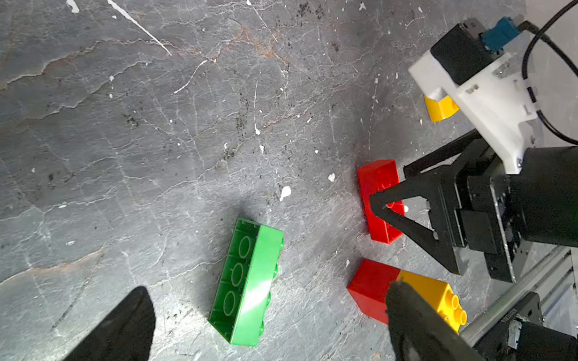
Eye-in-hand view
**Is the distance from the camera to the point at x=9, y=42 smaller than the distance from the camera to the point at x=334, y=324?
[A] Yes
[B] No**
A

**Is the distance from the camera to the point at x=467, y=339 smaller than the distance from the camera to the point at x=171, y=123?
[A] No
[B] Yes**
A

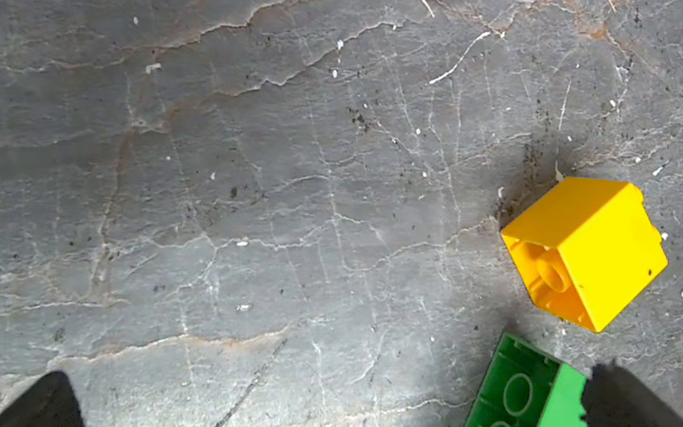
**Is the distance from the camera to the point at x=307, y=293 smaller than the distance from the camera to the point at x=678, y=350?
[A] No
[B] Yes**
B

**Is the distance from the camera to the point at x=621, y=332 smaller than the distance from the camera to the point at x=357, y=155?
[A] No
[B] Yes**
A

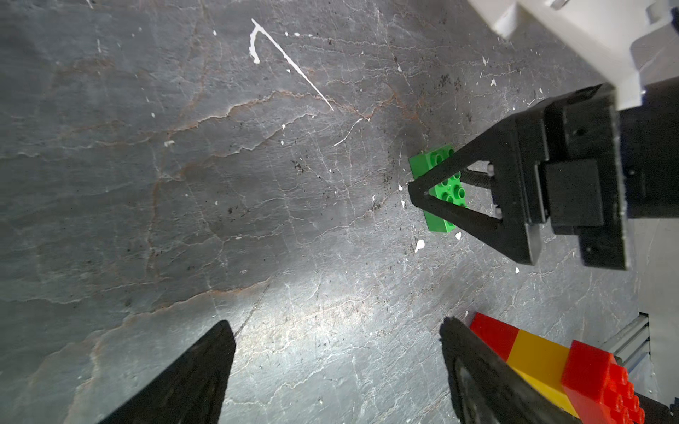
**Is the distance from the camera to the point at x=555, y=199 smaller than the distance from the camera to the point at x=173, y=345?
[A] No
[B] Yes**
B

**Is the distance from the camera to the point at x=481, y=142 smaller than the distance from the camera to the point at x=452, y=99?
[A] No
[B] Yes**
B

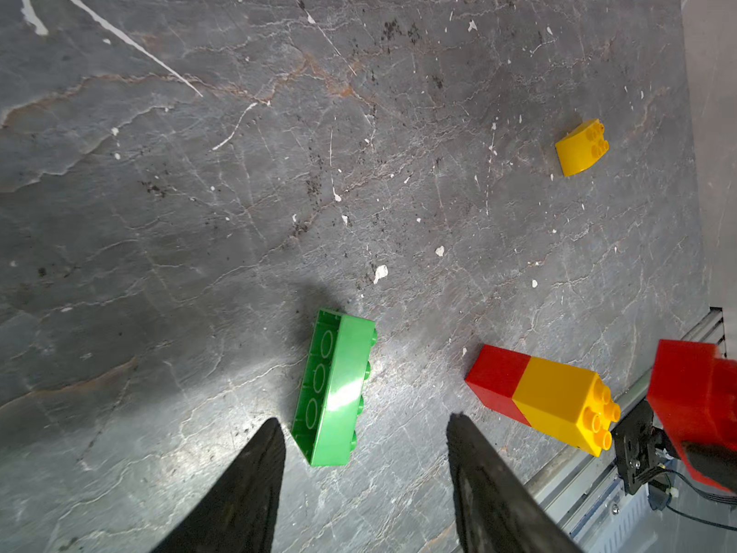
**Is the distance from the camera to the point at x=503, y=485 smaller than the distance from the camera to the point at x=79, y=260?
[A] No
[B] Yes**
B

**Is the distance from the camera to the point at x=258, y=359 smaller than the distance from the camera to the point at x=643, y=531?
[A] Yes
[B] No**
A

